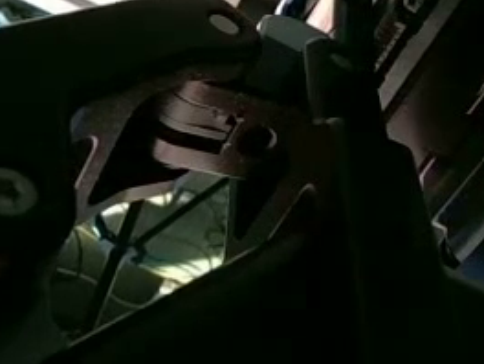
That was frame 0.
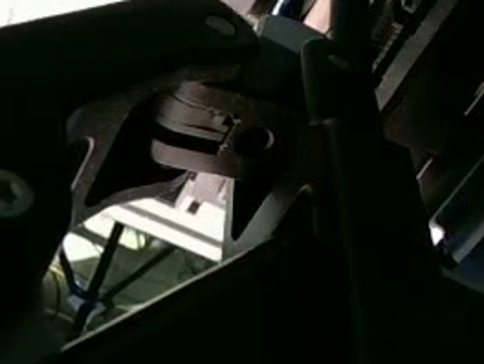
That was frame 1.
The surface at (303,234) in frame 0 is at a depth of 3.6 in.
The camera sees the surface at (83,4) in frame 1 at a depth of 20.0 in.
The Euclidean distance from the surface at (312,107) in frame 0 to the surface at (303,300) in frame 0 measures 1.4 in.
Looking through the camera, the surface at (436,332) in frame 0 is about 3.0 in away.
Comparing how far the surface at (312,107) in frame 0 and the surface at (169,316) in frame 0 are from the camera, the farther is the surface at (312,107) in frame 0.
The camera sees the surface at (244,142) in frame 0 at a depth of 4.5 in.
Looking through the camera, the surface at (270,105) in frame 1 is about 4.3 in away.
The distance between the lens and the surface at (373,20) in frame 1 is 5.3 in.
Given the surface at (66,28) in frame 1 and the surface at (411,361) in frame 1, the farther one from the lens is the surface at (66,28) in frame 1.
